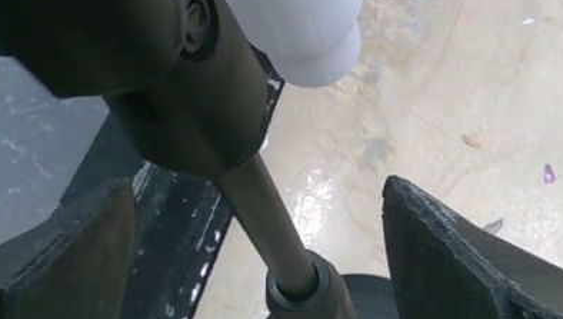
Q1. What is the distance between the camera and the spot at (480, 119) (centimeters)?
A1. 36.5 cm.

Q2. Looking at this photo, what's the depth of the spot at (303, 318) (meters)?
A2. 0.179 m.

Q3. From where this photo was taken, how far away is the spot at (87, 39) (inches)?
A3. 2.1 in.

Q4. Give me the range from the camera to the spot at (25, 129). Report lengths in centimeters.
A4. 42.7 cm.

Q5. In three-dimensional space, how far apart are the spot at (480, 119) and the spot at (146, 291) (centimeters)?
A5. 21.5 cm.

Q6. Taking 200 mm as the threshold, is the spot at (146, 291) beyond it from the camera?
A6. Yes.

